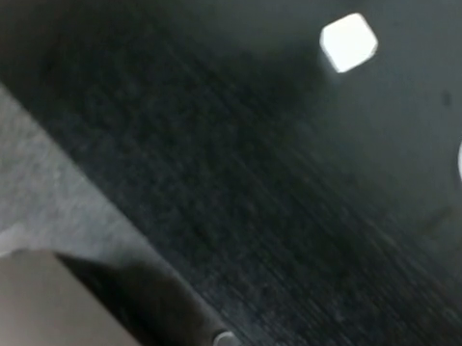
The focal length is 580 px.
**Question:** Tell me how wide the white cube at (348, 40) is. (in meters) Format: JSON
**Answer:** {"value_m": 0.043}

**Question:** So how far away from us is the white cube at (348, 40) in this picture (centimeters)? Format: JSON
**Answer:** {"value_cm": 49.8}

